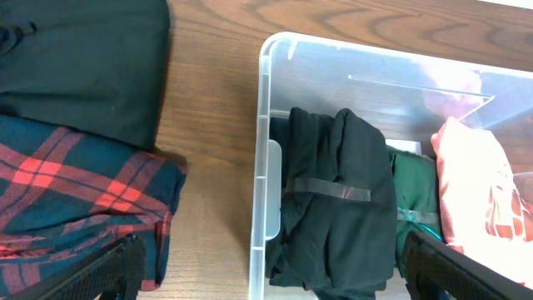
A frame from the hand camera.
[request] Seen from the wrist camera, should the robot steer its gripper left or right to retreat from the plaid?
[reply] right
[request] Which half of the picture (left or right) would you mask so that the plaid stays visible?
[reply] right
